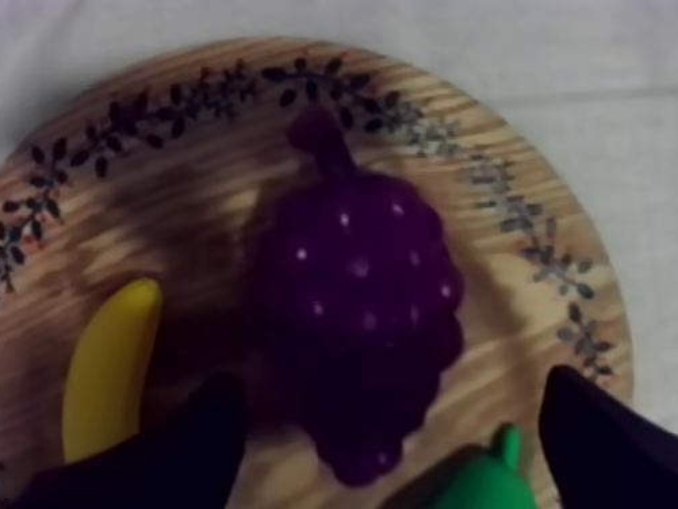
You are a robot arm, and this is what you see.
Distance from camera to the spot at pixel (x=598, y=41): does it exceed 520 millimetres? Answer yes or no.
no
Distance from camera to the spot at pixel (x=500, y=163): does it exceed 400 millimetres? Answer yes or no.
no
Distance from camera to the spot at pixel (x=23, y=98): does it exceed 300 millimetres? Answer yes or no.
no
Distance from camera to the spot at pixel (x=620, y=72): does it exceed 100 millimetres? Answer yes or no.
yes
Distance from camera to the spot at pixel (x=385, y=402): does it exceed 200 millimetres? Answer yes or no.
no
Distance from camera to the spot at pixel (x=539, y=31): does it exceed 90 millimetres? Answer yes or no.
yes
